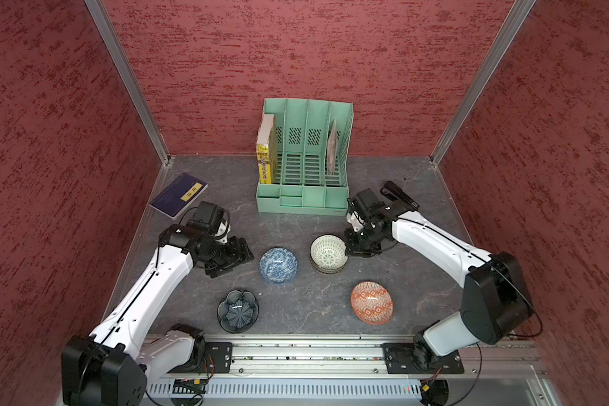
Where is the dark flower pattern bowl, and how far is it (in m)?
(237, 311), 0.823 m
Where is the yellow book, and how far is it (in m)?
(266, 141), 0.902 m
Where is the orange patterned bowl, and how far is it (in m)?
(372, 303), 0.840 m
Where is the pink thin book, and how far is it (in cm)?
(332, 139), 103.0 cm
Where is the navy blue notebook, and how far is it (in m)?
(176, 196), 1.092 m
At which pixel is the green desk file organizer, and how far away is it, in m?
(313, 136), 1.182 m
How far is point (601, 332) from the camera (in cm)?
61.1
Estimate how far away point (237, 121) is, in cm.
113.3
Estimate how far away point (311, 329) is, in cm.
80.4
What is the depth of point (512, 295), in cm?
46.8
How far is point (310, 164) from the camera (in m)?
1.207
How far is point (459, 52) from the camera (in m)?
0.918
